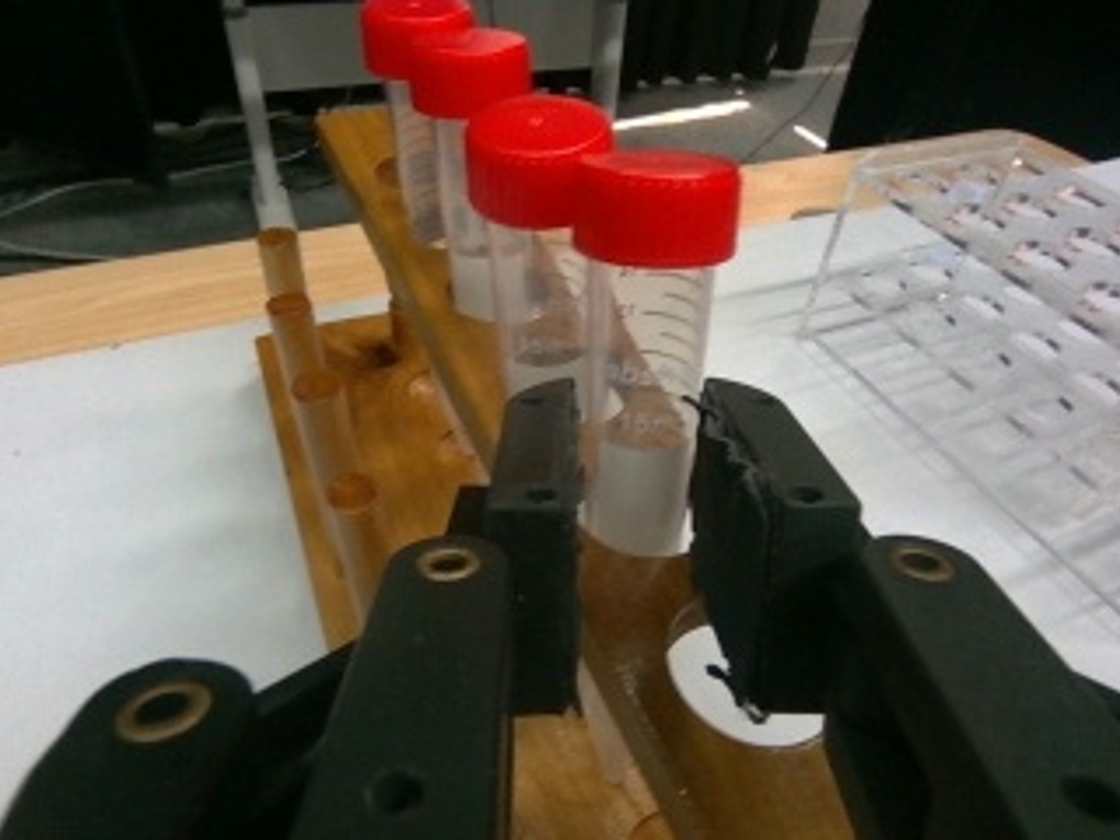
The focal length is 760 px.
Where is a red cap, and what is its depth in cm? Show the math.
Position in the image: (656, 211)
Edge pixels: (582, 210), (736, 210)
Apparent size = 736 - 582 = 154 px
Physical size ≈ 1.6 cm
Depth = focal length · physical size / apparent size = 760 · 1.6 / 154 = 7.9 cm
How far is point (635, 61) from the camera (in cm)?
217.9
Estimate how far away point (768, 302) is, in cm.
32.0
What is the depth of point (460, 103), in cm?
12.6
